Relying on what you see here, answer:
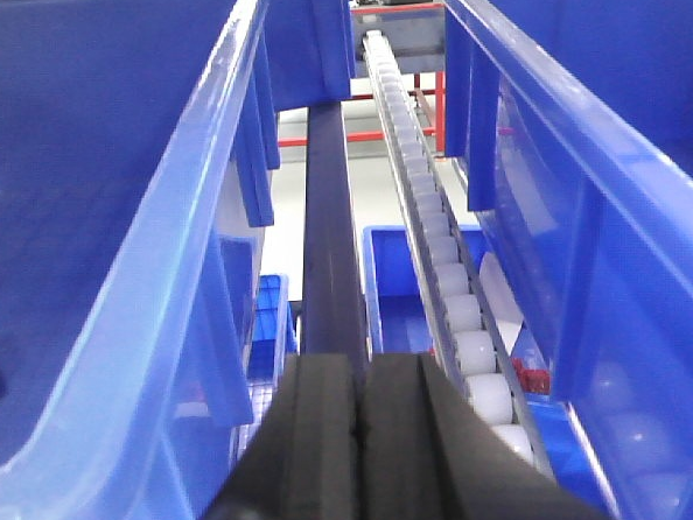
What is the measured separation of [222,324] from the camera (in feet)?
0.785

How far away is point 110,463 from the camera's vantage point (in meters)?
0.107

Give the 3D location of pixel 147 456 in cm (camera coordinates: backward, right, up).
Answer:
(-11.9, -4.0, -3.9)

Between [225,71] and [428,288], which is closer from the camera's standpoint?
[225,71]

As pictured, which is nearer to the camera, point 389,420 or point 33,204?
point 389,420

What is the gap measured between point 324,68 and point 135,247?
490 mm

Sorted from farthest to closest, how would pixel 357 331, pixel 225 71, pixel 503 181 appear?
pixel 503 181
pixel 357 331
pixel 225 71

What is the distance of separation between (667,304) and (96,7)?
474 mm

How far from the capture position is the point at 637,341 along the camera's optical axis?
222 millimetres

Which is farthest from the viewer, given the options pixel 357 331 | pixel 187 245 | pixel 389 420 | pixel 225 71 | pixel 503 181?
pixel 503 181

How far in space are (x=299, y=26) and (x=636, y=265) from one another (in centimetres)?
46.0

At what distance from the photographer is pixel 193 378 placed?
19.7 cm

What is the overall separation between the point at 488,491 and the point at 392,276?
3.825ft

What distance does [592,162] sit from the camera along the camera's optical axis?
20.6cm

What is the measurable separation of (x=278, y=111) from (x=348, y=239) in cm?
26.1

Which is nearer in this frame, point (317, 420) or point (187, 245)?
point (317, 420)

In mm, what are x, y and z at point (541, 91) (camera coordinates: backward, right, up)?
(-252, 86, 75)

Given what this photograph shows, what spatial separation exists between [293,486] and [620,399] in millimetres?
216

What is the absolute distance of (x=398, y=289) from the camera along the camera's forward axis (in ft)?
4.111

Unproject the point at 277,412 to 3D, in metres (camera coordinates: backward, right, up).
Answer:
(-0.093, -0.011, -0.024)

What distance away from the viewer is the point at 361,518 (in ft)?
0.238

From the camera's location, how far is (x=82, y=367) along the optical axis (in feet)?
0.415

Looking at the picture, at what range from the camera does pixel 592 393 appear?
28.1cm
